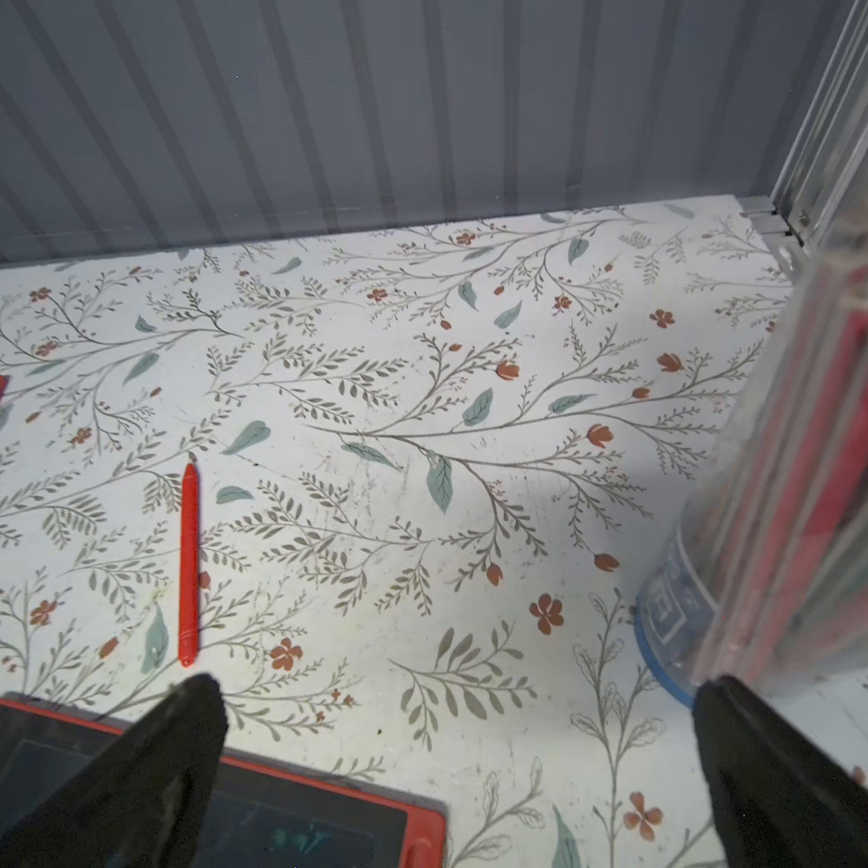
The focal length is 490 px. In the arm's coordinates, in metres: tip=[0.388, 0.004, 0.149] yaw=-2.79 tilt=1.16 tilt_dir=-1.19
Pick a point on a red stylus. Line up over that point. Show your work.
Red stylus: at (186, 563)
Going straight down, the gripper lands at: (491, 785)
Error right in the picture ≈ -0.161 m
Error up in the picture ≈ 0.090 m
Picture right, in the arm's axes = (cos(yaw), sin(yaw)) = (cos(-2.79), sin(-2.79)) = (-0.939, -0.344)
Picture up, in the arm's axes = (-sin(yaw), cos(yaw)) = (0.344, -0.939)
Move = error right · picture right + error up · picture up = -0.161 · (-0.939, -0.344) + 0.090 · (0.344, -0.939) = (0.182, -0.029) m
Target = tip + move = (0.388, 0.004) + (0.182, -0.029) = (0.570, -0.025) m
Distance to move = √(0.182² + (-0.029)²) = 0.184 m
Lined up already (within 0.02 m)? 0.184 ≥ 0.02, so no
